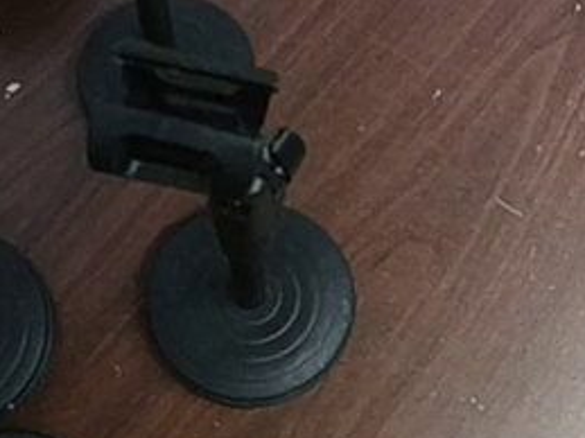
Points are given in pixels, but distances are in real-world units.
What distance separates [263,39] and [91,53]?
0.11 meters

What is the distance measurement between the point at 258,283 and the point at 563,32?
0.28 metres

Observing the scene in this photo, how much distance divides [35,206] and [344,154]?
183mm

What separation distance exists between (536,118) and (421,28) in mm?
94

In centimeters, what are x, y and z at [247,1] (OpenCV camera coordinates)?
(-2.9, -14.1, 47.9)

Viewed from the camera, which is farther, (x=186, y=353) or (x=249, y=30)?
(x=249, y=30)

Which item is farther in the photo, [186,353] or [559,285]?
[559,285]

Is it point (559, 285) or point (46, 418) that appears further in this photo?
point (559, 285)

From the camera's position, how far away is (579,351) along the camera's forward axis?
409mm

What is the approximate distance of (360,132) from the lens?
0.45 metres

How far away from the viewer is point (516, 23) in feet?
1.58

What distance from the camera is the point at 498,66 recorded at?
1.538 ft

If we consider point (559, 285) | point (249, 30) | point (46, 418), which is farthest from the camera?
point (249, 30)

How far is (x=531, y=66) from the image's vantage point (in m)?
0.47

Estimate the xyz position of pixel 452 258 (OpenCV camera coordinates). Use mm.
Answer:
(90, 23, 425)

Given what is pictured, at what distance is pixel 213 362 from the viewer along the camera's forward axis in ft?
1.26

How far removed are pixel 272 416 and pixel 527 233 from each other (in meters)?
0.18

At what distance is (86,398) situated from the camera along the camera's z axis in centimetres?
39.1

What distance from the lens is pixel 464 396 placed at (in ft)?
1.31

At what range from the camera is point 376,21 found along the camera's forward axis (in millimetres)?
477

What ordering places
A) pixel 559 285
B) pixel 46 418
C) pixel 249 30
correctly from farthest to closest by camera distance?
pixel 249 30 → pixel 559 285 → pixel 46 418

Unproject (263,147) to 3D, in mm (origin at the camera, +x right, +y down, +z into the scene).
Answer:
(-8, -20, 214)

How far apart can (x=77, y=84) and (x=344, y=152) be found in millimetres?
165
